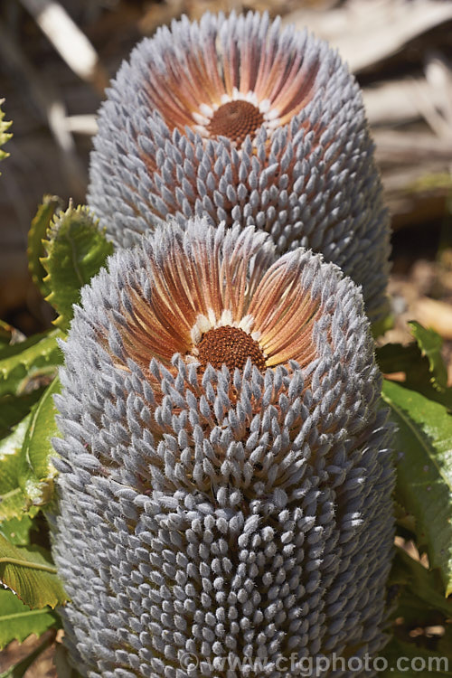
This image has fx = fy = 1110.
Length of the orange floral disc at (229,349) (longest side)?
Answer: Best guess, 0.7 in.
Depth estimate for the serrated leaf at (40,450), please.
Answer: About 12.8 in.
